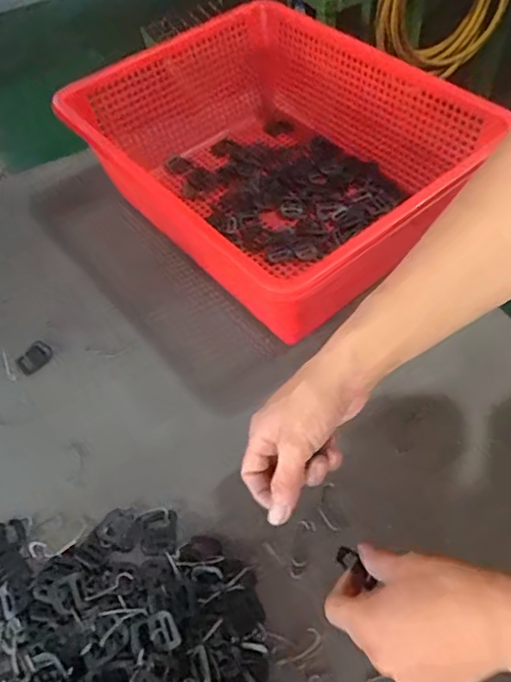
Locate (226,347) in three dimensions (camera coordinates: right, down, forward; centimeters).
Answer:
(-2.8, 0.6, 54.2)

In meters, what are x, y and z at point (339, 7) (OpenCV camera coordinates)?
(0.186, -0.737, 1.212)

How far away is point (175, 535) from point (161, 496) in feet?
0.113

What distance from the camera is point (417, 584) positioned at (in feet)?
1.097

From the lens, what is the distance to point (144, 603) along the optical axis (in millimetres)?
406

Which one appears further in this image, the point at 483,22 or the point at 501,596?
the point at 483,22

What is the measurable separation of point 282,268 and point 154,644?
0.358 meters

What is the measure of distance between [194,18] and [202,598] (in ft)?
6.201

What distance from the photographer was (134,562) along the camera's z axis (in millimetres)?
429

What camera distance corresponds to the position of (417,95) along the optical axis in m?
0.572

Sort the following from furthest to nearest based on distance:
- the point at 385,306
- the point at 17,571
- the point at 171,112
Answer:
the point at 171,112, the point at 17,571, the point at 385,306

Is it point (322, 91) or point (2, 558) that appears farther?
point (322, 91)

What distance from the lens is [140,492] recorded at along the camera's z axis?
1.529 feet

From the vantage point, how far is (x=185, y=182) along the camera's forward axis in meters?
0.673

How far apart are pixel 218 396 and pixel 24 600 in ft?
0.708

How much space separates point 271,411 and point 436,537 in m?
0.167

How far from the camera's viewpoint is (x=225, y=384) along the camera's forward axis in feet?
1.714

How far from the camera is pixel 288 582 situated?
0.417 meters

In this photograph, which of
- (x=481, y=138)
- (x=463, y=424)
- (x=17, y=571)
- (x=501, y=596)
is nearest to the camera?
(x=501, y=596)

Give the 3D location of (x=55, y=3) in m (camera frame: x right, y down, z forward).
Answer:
(-0.812, -1.370, 2.248)

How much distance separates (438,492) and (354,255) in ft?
0.660

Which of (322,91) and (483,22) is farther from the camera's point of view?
(483,22)

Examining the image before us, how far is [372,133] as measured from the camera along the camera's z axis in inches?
25.45
